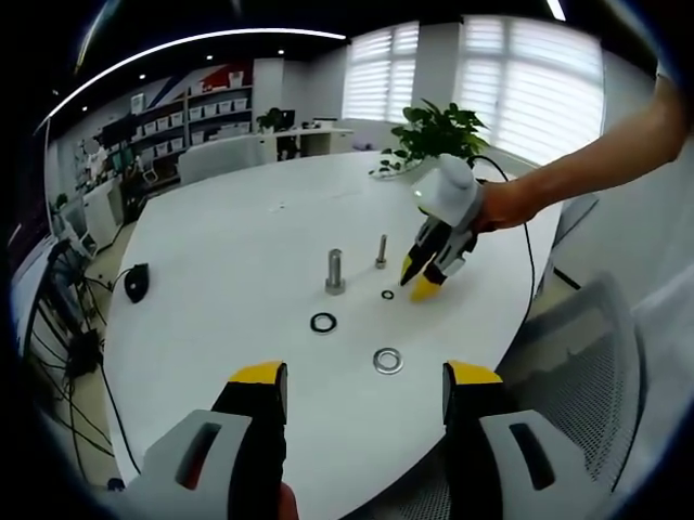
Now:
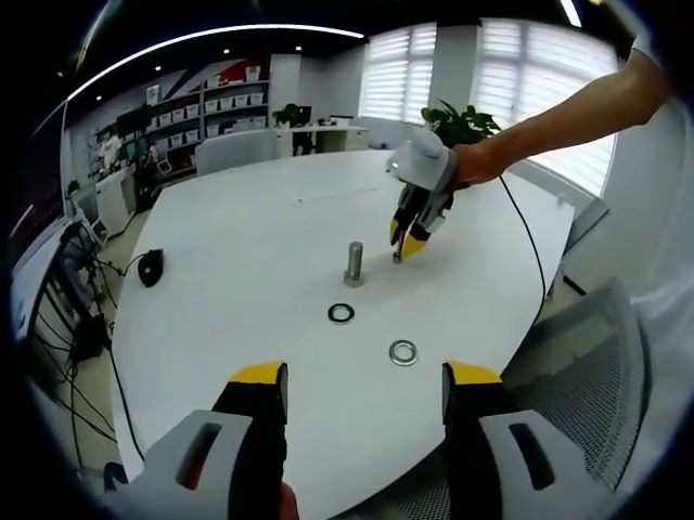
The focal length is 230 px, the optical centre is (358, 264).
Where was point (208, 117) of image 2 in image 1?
[193, 124]
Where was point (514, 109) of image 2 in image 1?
[498, 105]
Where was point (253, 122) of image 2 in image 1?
[237, 128]
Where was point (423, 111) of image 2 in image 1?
[405, 110]
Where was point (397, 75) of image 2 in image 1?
[380, 75]
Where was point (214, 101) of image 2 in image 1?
[198, 108]
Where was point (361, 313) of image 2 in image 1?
[343, 322]
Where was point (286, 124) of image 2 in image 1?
[270, 128]
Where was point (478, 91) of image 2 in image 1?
[461, 88]
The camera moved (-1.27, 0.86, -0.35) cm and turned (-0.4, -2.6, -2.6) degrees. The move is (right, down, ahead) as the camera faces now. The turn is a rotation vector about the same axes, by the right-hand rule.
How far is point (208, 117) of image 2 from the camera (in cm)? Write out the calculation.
In image 1: (193, 124)
Lens distortion: too large to triangulate
Estimated depth ~ 300.0 cm
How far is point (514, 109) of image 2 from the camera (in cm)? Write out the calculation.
In image 1: (498, 105)
Lens distortion: too large to triangulate
Estimated depth ~ 170.5 cm
